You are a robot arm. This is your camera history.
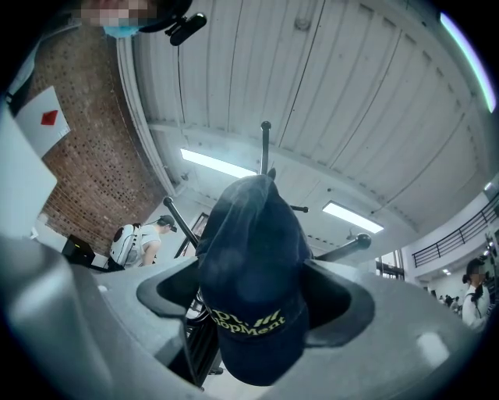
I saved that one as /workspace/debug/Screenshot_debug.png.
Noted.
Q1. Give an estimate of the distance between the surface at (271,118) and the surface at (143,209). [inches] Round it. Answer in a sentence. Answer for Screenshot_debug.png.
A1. distance from the surface at (271,118) to the surface at (143,209) is roughly 129 inches

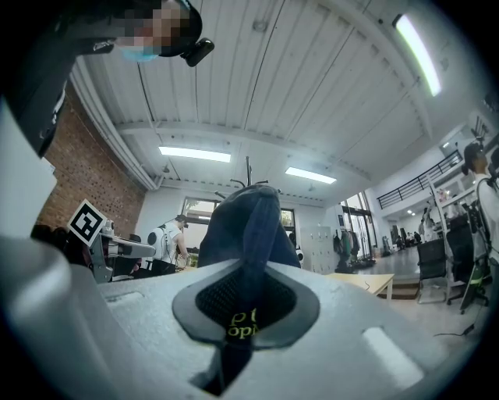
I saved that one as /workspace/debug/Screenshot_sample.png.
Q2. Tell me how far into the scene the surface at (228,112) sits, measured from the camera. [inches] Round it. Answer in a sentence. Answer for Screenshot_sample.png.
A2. The estimated depth of the surface at (228,112) from the camera is 55 inches.

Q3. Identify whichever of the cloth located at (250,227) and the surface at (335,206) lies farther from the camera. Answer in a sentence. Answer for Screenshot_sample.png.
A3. Of the cloth located at (250,227) and the surface at (335,206), the one with the larger depth is the surface at (335,206).

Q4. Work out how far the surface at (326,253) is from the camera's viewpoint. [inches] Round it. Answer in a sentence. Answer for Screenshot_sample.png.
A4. The distance from the camera to the surface at (326,253) is 113 inches.

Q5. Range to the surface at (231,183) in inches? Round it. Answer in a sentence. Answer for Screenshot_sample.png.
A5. The z-distance from the camera to the surface at (231,183) is 125 inches.

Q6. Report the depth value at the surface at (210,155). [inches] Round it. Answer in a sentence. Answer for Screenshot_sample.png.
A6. The surface at (210,155) has a depth from the camera of 68 inches.

